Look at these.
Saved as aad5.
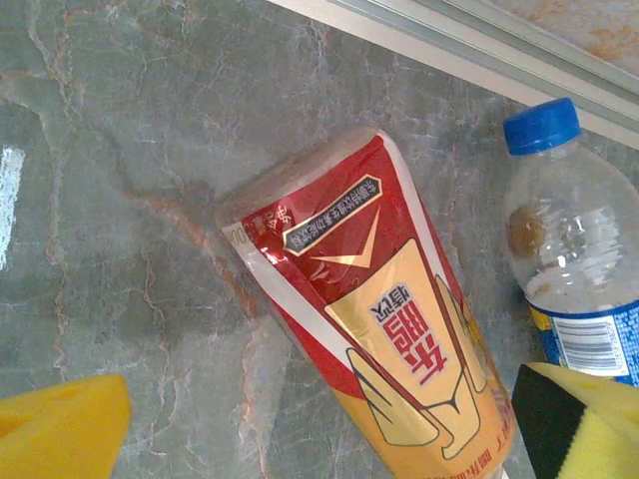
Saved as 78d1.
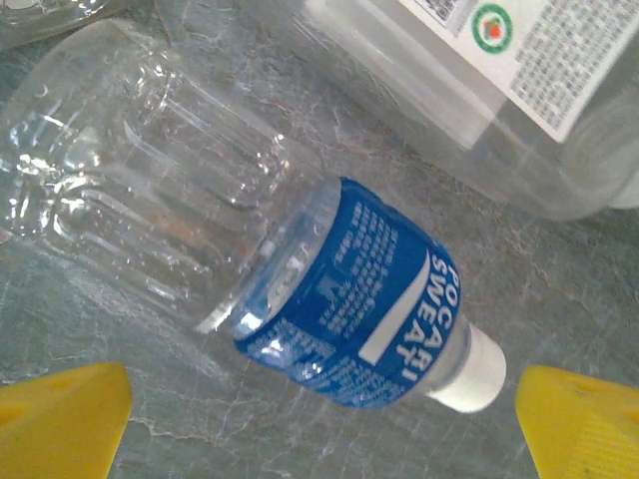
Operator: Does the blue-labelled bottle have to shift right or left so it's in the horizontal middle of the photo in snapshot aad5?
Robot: Left.
